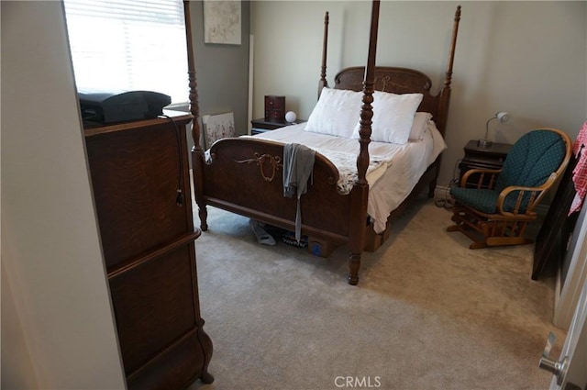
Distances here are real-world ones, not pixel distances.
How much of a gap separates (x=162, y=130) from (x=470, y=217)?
9.51 feet

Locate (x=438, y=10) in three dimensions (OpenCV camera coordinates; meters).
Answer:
(1.40, -1.77, 3.62)

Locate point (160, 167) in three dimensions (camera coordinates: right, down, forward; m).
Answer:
(-0.45, -0.09, 1.27)

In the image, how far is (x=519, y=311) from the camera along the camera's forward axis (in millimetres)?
2264

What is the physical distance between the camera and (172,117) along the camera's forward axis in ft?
4.14

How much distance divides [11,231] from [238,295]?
5.84 ft

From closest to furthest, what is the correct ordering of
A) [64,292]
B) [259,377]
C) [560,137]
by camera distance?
1. [64,292]
2. [259,377]
3. [560,137]

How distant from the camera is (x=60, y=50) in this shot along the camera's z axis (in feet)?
2.18

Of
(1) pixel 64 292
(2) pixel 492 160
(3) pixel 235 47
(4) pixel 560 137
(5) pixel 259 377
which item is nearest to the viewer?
(1) pixel 64 292

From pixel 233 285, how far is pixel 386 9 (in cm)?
315

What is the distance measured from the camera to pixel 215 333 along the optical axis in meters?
2.03

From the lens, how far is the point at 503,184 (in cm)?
326

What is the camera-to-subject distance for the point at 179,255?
146 centimetres

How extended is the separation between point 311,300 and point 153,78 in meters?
2.90

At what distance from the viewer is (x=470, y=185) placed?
351 cm

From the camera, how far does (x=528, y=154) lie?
10.3 ft

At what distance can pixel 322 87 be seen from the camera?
4.25 metres

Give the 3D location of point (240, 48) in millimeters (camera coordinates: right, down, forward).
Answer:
(-656, -1826, 4695)

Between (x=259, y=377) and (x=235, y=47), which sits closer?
(x=259, y=377)

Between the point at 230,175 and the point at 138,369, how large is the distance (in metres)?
1.68

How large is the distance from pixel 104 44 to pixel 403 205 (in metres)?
2.98

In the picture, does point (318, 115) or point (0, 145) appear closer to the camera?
point (0, 145)
